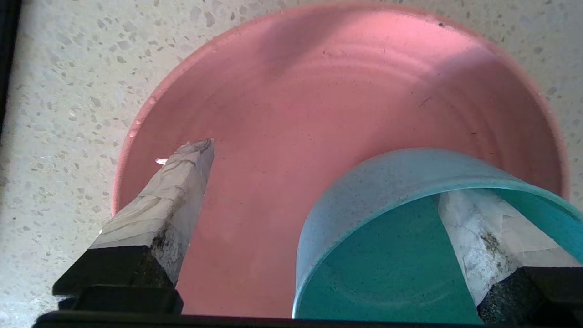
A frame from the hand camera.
camera depth of the point at (156, 130) (cm) = 12.2
how much farther the point at (352, 150) is than the point at (239, 54) (cm) = 3.1
the point at (419, 276) depth from viewpoint (cm) = 16.5
estimated 3D distance, the point at (156, 130) to the point at (352, 150) (cm) = 9.0
the point at (264, 171) camera distance (cm) = 14.7
